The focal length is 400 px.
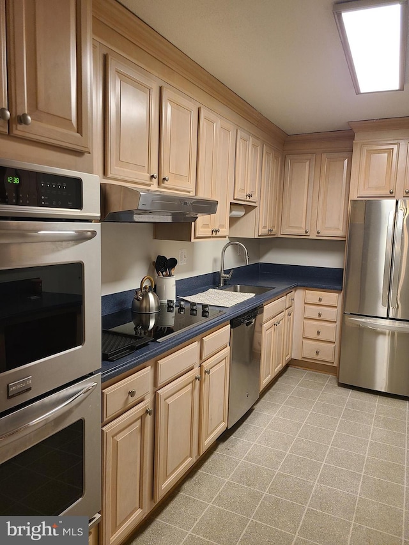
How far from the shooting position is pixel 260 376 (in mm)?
3254

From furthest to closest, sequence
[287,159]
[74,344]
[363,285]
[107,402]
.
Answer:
[287,159], [363,285], [107,402], [74,344]

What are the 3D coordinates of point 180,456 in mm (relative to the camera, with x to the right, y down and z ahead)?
(-128, 981, 2137)

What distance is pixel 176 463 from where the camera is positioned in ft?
6.89

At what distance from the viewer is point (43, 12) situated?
1.13 m

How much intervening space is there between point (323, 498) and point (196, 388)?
3.05 ft

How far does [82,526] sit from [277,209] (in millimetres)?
3469

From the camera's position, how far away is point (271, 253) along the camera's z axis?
479 cm

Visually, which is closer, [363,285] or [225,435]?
[225,435]

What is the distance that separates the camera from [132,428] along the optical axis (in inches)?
67.8

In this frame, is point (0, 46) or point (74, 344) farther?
point (74, 344)

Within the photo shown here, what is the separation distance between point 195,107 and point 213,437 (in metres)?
2.07

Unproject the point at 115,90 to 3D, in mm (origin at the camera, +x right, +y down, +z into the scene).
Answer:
(-407, -838, 1845)

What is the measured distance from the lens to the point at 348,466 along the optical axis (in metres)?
2.54

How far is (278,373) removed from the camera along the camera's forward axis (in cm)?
388

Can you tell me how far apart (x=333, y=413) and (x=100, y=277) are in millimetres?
2587

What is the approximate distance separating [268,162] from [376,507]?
2898 millimetres

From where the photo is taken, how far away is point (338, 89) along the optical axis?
2758mm

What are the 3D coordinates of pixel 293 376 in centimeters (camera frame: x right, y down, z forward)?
(89, 104, 404)

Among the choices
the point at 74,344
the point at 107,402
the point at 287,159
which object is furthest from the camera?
the point at 287,159

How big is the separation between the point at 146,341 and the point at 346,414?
216 cm

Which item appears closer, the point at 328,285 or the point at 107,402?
the point at 107,402

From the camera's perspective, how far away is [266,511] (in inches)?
83.0
